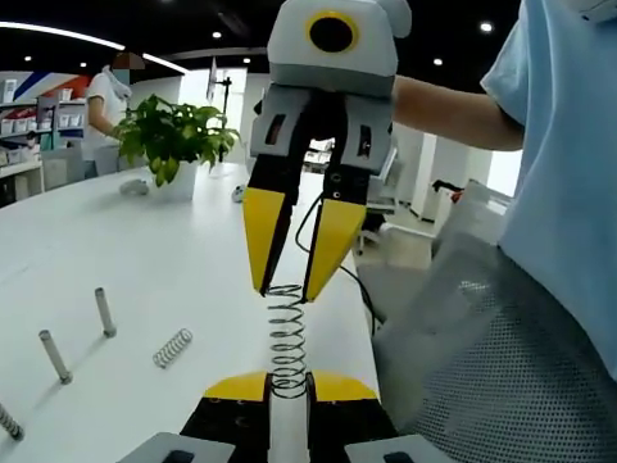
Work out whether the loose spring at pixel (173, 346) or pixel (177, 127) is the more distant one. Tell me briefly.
Pixel (177, 127) lies farther out.
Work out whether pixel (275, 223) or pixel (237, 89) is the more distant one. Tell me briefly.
Pixel (237, 89) lies farther out.
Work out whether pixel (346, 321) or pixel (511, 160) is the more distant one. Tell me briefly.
Pixel (511, 160) lies farther out.
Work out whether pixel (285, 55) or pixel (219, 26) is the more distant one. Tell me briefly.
Pixel (219, 26) lies farther out.
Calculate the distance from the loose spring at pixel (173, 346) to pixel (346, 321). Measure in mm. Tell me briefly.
It comes to 215 millimetres.
